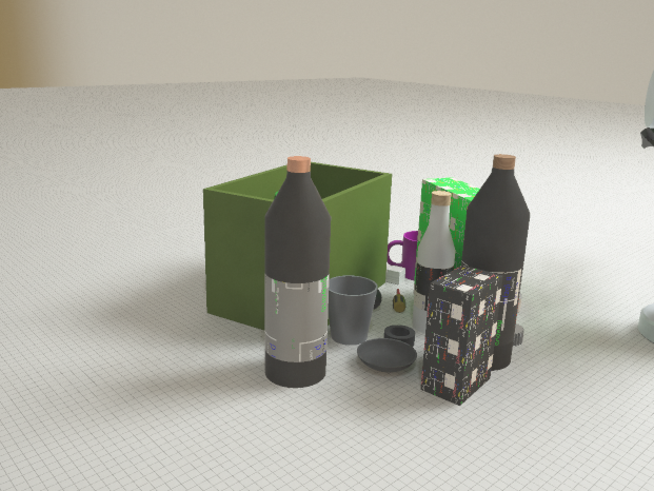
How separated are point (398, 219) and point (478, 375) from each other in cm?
83.6

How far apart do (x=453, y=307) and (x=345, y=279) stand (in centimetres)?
25.6

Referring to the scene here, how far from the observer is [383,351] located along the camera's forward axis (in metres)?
0.955

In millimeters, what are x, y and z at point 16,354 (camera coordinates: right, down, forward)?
(-459, 161, 926)

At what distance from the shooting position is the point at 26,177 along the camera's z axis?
1.985m

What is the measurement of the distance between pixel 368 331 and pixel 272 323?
208 millimetres

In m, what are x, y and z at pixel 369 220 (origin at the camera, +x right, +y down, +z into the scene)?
(0.075, -0.044, 1.111)

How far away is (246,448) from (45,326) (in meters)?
0.470

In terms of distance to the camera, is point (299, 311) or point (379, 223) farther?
point (379, 223)

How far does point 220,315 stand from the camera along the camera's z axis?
3.489 feet

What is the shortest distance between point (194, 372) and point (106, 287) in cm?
37.3

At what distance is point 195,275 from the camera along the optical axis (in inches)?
48.84

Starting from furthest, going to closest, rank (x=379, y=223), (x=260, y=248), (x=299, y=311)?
1. (x=379, y=223)
2. (x=260, y=248)
3. (x=299, y=311)

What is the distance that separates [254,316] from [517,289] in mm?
417

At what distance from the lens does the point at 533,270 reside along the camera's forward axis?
4.345 feet

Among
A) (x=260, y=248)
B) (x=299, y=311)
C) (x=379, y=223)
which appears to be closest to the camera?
(x=299, y=311)

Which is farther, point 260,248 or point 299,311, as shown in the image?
point 260,248

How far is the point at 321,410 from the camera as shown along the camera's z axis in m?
0.813

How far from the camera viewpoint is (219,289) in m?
1.048

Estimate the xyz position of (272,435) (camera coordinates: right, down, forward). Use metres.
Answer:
(-0.066, 0.230, 0.759)

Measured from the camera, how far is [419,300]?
1021 mm

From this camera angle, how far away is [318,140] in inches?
111.51

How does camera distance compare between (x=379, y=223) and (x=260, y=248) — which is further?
(x=379, y=223)
